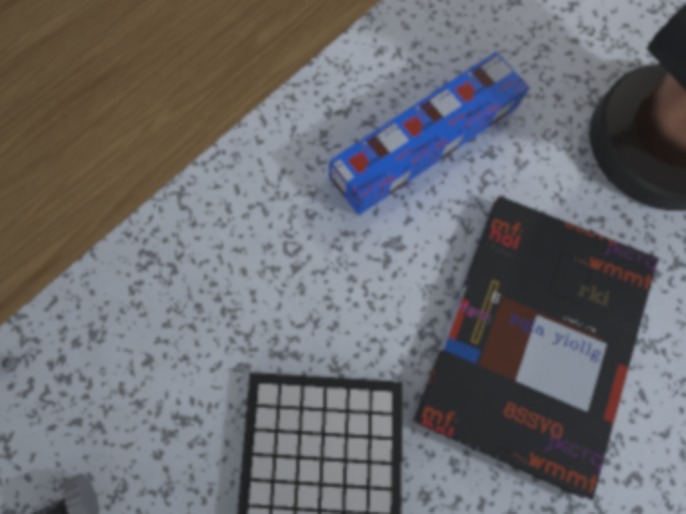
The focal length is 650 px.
Does the spot at pixel <255, 294> appear deeper in the image than the bolt at <73, 505>? Return a boolean.
Answer: true
If I'm looking through this camera, how far away is the book at <540, 347>, in meters? Reply in plain English.
Answer: About 0.565m from the camera.
Please tell me the depth of the box at <426, 132> as seen from the camera. In meters, please. Reply in plain English.
Answer: About 0.592m.
Find the depth of the spot at pixel <533, 376>. In meters, please. Reply in plain English.
Answer: Its depth is about 0.558m.
